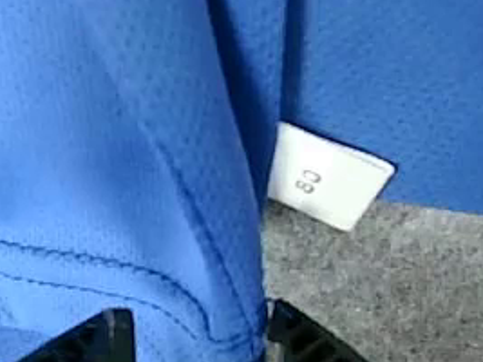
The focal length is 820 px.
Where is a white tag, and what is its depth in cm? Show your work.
Pixel: (330, 181)
Edges: (273, 161), (373, 199)
Span in pixels = √((373 − 273)² + (199 − 161)²) = 107 px
Actual span ≈ 1.8 cm
Depth = focal length × actual span ÷ span in pixels = 820 × 1.8 ÷ 107 = 13.8 cm
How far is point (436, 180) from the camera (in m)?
0.13
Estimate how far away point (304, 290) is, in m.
0.16
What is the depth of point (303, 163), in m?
0.14
